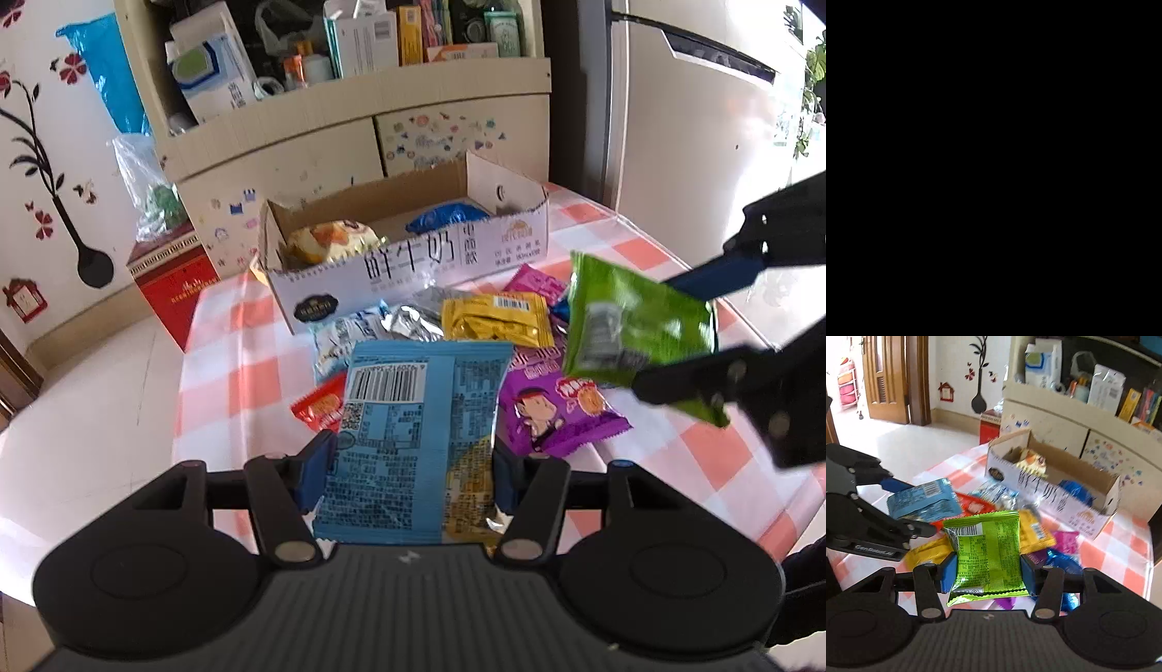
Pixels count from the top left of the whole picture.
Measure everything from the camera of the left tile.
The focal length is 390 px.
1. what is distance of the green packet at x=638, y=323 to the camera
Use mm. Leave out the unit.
132
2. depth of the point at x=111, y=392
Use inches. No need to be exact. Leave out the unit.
30
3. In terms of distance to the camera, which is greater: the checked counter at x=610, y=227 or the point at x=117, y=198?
point at x=117, y=198
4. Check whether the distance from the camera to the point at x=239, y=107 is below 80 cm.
Yep
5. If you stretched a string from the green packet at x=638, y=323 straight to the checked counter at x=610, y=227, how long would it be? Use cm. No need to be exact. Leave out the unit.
36
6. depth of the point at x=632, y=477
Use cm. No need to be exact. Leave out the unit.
8
